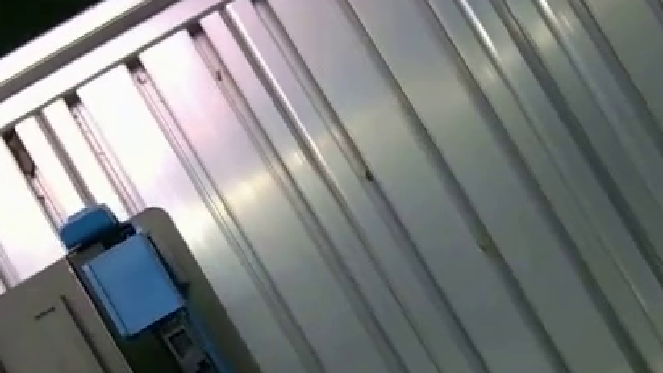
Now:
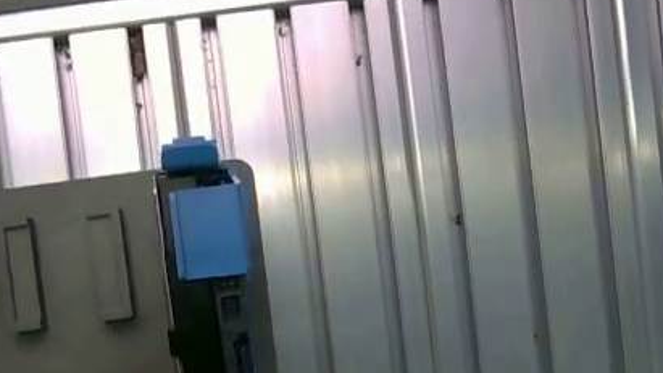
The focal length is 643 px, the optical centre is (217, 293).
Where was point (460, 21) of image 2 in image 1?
[292, 5]
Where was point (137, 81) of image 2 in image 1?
[31, 177]
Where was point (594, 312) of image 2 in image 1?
[523, 205]
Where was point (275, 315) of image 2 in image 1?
[243, 332]
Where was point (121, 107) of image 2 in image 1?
[26, 206]
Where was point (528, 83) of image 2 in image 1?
[374, 32]
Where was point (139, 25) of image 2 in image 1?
[11, 127]
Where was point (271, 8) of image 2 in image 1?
[122, 63]
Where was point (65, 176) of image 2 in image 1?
[1, 289]
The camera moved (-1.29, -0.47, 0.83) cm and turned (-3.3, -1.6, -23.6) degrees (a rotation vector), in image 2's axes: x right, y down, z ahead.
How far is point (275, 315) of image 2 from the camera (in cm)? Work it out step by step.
Same point in image 1: (243, 332)
Lens distortion: small
With the camera's turn undone = (243, 332) rotated by (3.3, 1.6, 23.6) degrees = (250, 307)
Shift in x = 250 - 275 = -25 px
Pixels from centre = 250 - 217 = 33 px
Depth = (focal length * move right - pixels from centre * move ahead) / shift = (643 * (-1.29) - 33 * 0.83) / (-25) = (-829.47 - 27.39) / (-25) = -856.86 / (-25) = 34.3 cm
